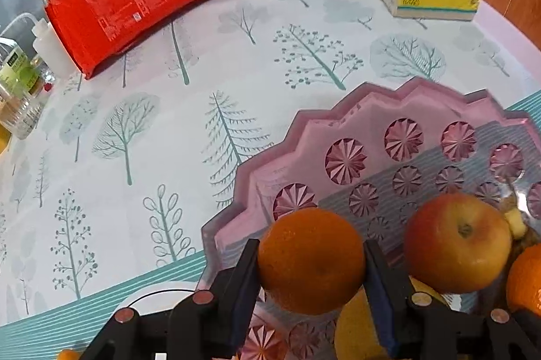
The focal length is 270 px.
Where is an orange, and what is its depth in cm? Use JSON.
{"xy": [310, 254], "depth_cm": 9.5}
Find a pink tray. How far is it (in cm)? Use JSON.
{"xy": [369, 159], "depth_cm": 17.1}
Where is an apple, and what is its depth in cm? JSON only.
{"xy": [458, 238], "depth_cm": 12.7}
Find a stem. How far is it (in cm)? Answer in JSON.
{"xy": [300, 41], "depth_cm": 28.3}
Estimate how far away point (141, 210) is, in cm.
20.8
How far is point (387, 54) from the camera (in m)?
0.267
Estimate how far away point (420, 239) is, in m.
0.137
